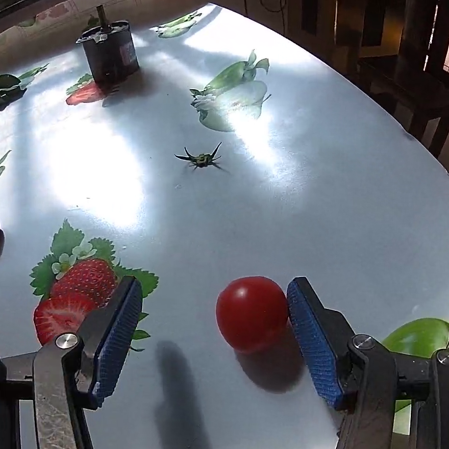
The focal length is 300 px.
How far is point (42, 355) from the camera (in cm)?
6.6
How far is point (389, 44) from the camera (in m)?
1.047
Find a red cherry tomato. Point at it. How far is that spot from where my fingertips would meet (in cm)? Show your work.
Where the fingertips would meet: pixel (215, 286), depth ~ 12.9 cm
Red cherry tomato: pixel (254, 306), depth ~ 10.8 cm
Forward = object depth - fingertip depth = 10.8 - 12.9 = -2.1 cm
Right of the fingertips ~ 1.5 cm
Down from the fingertips ~ 0.2 cm
Total distance = sqrt(forward**2 + right**2 + down**2) = sqrt((-2.1)**2 + 1.5**2 + 0.2**2) = 2.6 cm
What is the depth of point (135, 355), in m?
0.122
